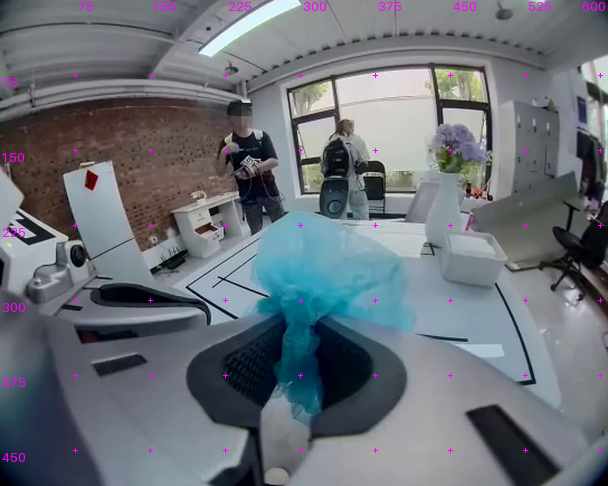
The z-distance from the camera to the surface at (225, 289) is 0.4 meters.
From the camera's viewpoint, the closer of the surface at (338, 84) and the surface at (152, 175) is the surface at (152, 175).
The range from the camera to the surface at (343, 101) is 2.4 meters.
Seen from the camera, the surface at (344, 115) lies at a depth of 2.5 meters.
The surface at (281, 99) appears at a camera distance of 2.5 meters.
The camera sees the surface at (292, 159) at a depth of 3.1 meters.
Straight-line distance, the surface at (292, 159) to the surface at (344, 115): 1.3 meters.
